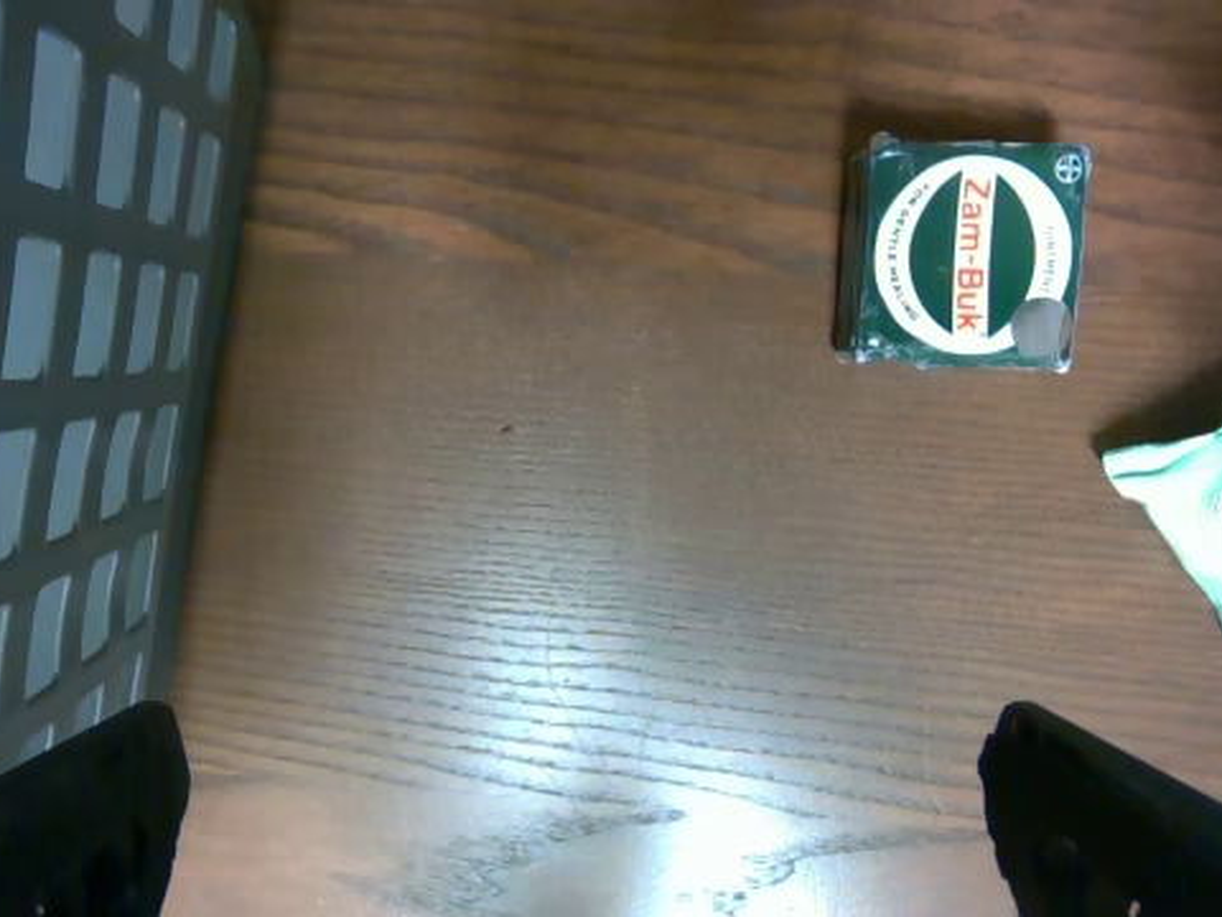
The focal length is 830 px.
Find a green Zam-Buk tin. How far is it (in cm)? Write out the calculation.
Location: (963, 238)
Edge pixels: (843, 248), (1080, 258)
Span in the image = sqrt((1080 - 843)^2 + (258 - 248)^2) = 237 px
Actual span: about 6.5 cm
Depth = focal length * actual span / span in the image = 830 * 6.5 / 237 = 22.8 cm
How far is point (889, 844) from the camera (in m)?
0.28
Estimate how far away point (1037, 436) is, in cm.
26.0
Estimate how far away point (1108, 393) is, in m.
0.26
